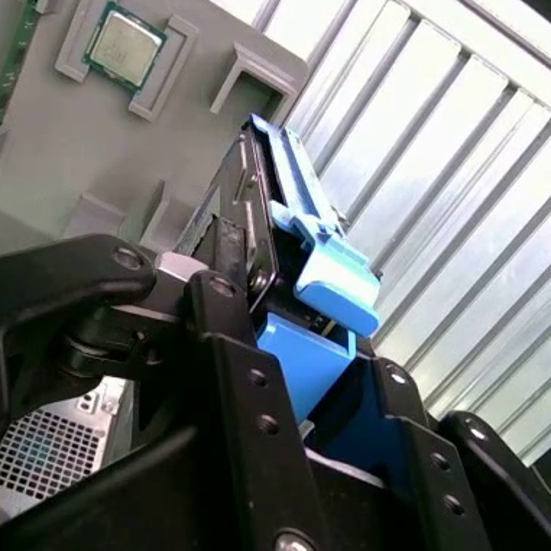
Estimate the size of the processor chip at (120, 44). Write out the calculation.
Physical size ≈ 3.6 cm
Edges: (96, 32), (154, 62)
Apparent size = √((154 − 96)² + (62 − 32)²) = 65 px
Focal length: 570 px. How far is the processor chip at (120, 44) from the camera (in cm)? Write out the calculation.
Distance = focal length × physical size / apparent size = 570 × 3.6 / 65 = 31.6 cm
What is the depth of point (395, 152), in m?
0.384
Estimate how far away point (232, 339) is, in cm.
9.8
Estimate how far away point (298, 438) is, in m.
0.082
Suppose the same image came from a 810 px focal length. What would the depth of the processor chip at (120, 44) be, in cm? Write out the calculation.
Distance = focal length × physical size / apparent size = 810 × 3.6 / 65 = 44.9 cm
